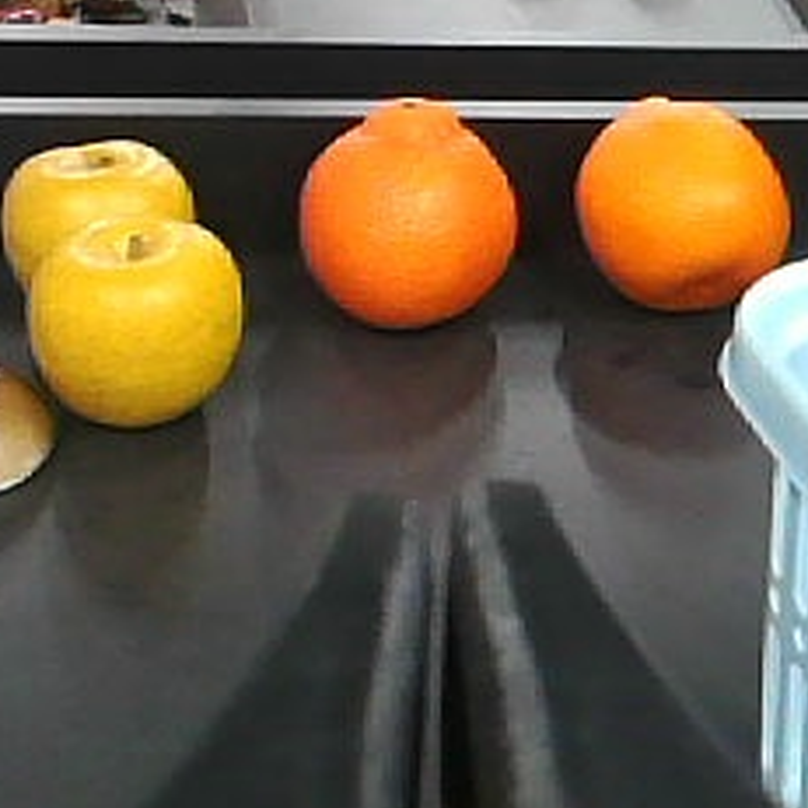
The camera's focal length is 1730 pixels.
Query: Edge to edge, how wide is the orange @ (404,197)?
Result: 0.091 m.
